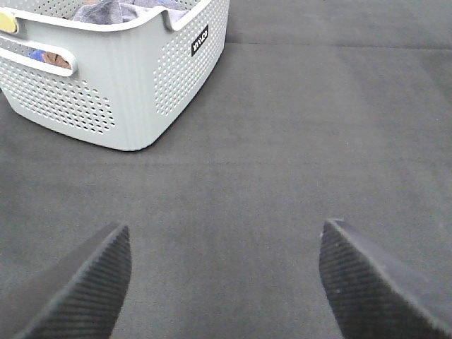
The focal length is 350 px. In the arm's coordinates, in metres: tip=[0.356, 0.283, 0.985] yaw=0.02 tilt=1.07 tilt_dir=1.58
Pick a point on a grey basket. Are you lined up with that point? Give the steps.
Grey basket: pixel (128, 92)
Where the gripper would land, going straight down: below the picture
Offset right in the picture: about -0.103 m
Offset up in the picture: about 0.257 m
Picture right, in the arm's axes = (cos(yaw), sin(yaw)) = (cos(0.02), sin(0.02)) = (1.000, 0.020)
Picture up, in the arm's axes = (-sin(yaw), cos(yaw)) = (-0.020, 1.000)
Move = offset right * picture right + offset up * picture up = -0.103 * (1.000, 0.020) + 0.257 * (-0.020, 1.000) = (-0.108, 0.255) m
Target = tip + move = (0.356, 0.283) + (-0.108, 0.255) = (0.248, 0.538) m
Distance to move = sqrt((-0.108)^2 + 0.255^2) = 0.277 m
Lined up (within 0.02 m)? 0.277 >= 0.02, so no
